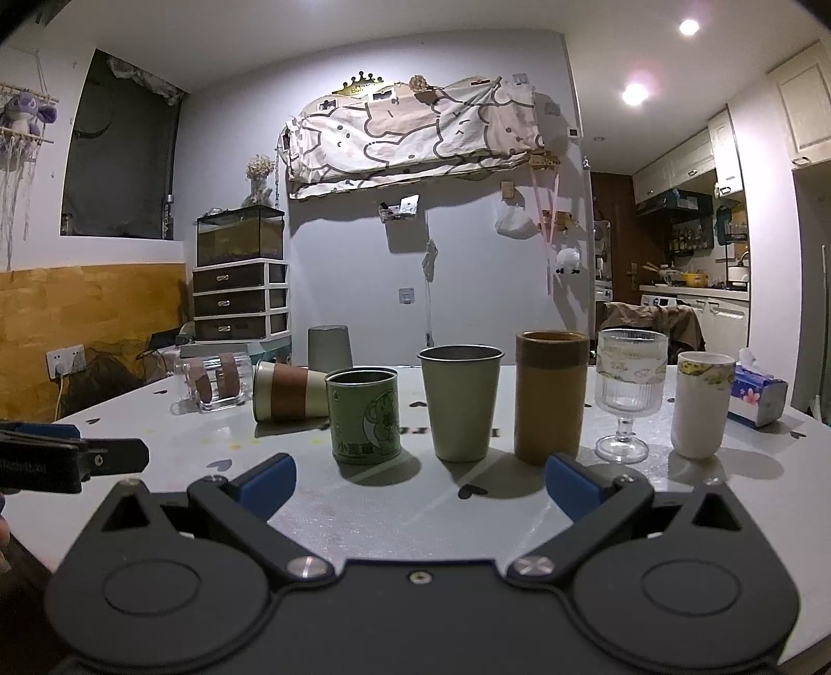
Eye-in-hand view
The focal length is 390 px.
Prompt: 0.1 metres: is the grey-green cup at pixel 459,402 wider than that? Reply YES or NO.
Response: NO

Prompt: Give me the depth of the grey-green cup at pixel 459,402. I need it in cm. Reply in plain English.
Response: Seen from the camera, the grey-green cup at pixel 459,402 lies at a depth of 34.8 centimetres.

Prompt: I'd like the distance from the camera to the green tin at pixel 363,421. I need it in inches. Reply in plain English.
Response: The distance from the camera to the green tin at pixel 363,421 is 14.1 inches.

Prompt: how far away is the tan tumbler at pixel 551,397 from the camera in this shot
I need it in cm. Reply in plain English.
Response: The distance between the lens and the tan tumbler at pixel 551,397 is 33.4 centimetres.

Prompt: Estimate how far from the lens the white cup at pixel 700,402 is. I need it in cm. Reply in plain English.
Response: In camera coordinates, the white cup at pixel 700,402 has a depth of 29.6 centimetres.

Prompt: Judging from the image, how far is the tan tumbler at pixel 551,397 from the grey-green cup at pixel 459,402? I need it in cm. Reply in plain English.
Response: The estimated distance from the grey-green cup at pixel 459,402 to the tan tumbler at pixel 551,397 is 8.4 centimetres.

